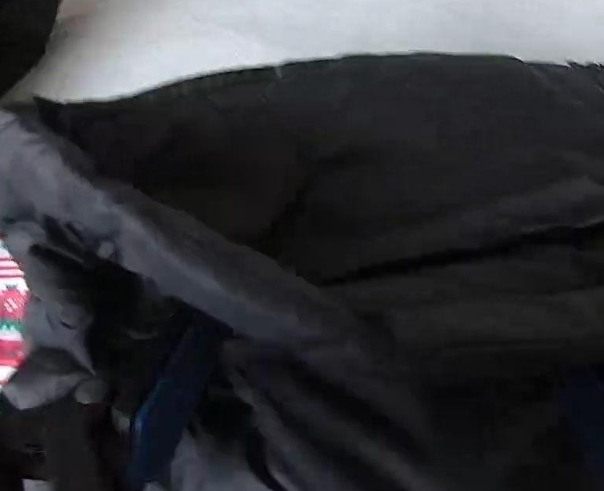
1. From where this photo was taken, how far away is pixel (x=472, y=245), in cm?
Depth: 16.4 cm.
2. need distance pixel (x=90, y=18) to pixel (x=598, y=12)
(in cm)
My estimate is 49.0 cm.
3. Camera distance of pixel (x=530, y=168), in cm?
Roughly 19.2 cm from the viewpoint.
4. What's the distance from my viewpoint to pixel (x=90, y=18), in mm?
I'd estimate 338 mm.
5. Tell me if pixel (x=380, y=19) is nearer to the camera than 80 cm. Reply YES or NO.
YES
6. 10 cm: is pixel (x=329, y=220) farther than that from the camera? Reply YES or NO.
YES
